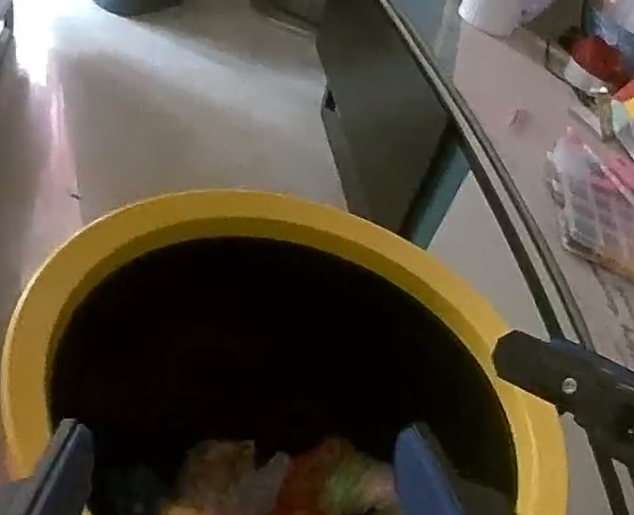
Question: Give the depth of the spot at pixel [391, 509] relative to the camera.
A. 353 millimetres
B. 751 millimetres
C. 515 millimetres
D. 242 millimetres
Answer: A. 353 millimetres

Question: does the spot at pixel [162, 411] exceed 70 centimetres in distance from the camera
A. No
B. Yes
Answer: A. No

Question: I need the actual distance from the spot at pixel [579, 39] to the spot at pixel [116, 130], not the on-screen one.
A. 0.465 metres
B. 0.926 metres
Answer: B. 0.926 metres

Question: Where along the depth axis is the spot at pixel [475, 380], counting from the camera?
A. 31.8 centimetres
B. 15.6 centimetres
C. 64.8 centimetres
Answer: A. 31.8 centimetres

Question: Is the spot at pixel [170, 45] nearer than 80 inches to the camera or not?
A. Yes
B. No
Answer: A. Yes

